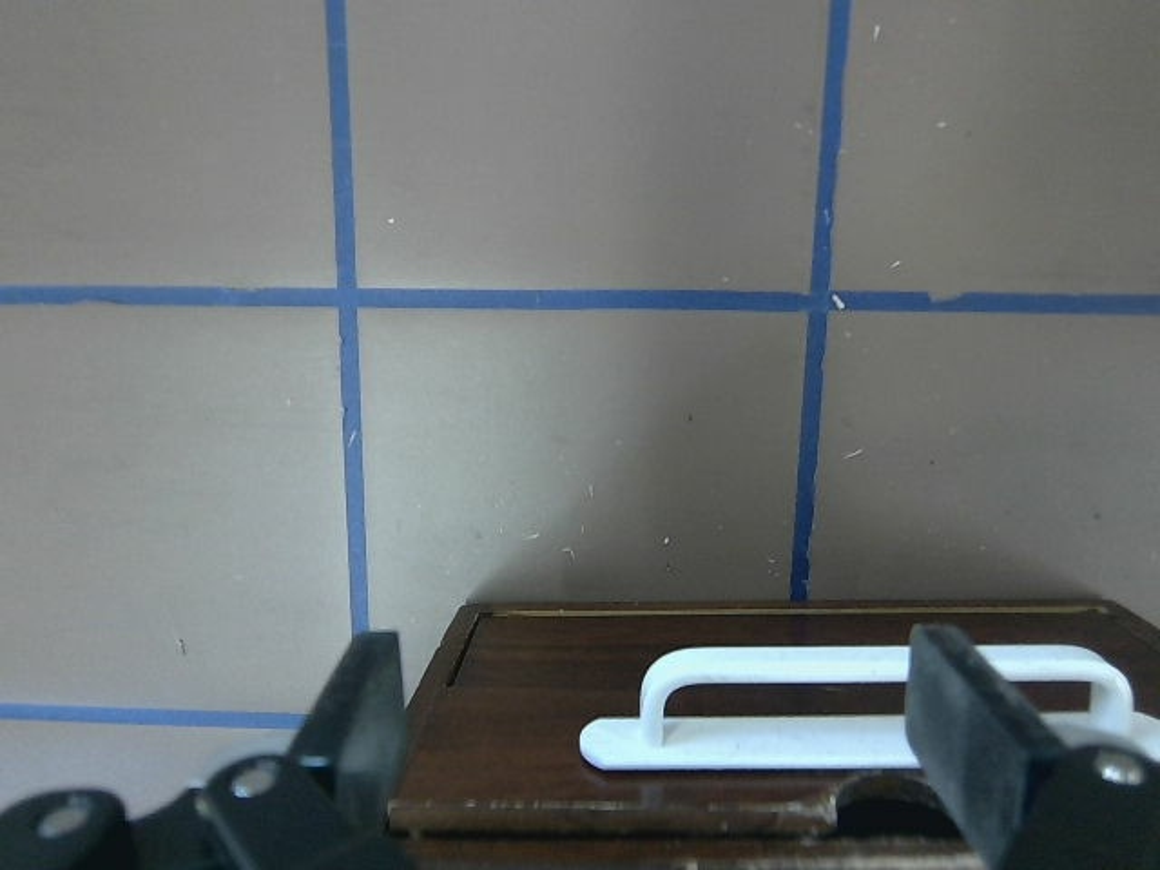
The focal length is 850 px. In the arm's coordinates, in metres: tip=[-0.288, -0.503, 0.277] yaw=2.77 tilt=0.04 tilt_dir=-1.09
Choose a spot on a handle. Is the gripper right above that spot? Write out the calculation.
Handle: at (872, 705)
Spot straight below the gripper: (644, 407)
Gap right in the picture ≈ 0.088 m
Gap up in the picture ≈ -0.101 m
Picture right, in the arm's axes = (cos(yaw), sin(yaw)) = (cos(2.77), sin(2.77)) = (-0.932, 0.363)
Picture up, in the arm's axes = (-sin(yaw), cos(yaw)) = (-0.363, -0.932)
Move = gap right × picture right + gap up × picture up = 0.088 × (-0.932, 0.363) + (-0.101) × (-0.363, -0.932) = (-0.045, 0.126) m
New position = tip + move = (-0.288, -0.503) + (-0.045, 0.126) = (-0.333, -0.377) m
Distance to move = √((-0.045)² + 0.126²) = 0.134 m
Lined up (within 0.02 m)? 0.134 ≥ 0.02, so no
